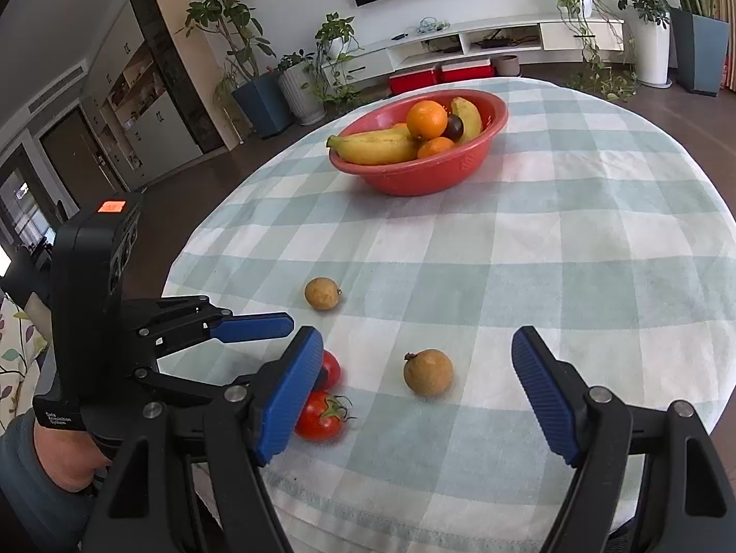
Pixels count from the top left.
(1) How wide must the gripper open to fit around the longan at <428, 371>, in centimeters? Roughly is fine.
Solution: 3
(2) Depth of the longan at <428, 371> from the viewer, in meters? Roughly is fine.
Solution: 0.16
